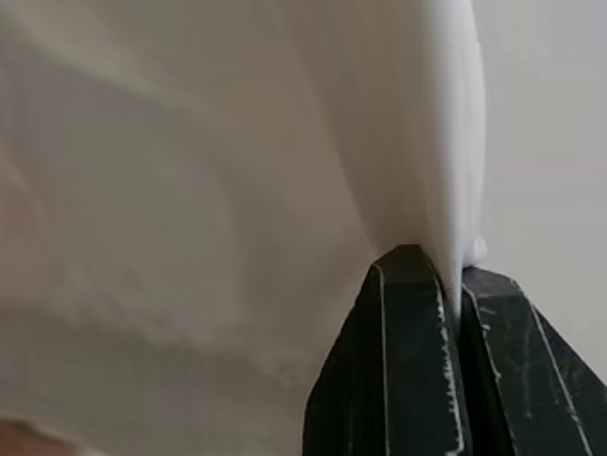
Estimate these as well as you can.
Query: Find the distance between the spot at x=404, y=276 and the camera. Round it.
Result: 3in
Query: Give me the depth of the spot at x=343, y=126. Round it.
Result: 3in
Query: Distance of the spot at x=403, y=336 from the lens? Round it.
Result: 3in
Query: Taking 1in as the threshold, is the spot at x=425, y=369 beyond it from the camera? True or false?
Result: true
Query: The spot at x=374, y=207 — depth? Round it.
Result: 3in
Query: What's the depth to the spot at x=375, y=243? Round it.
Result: 3in
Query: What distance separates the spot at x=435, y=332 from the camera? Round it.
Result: 3in
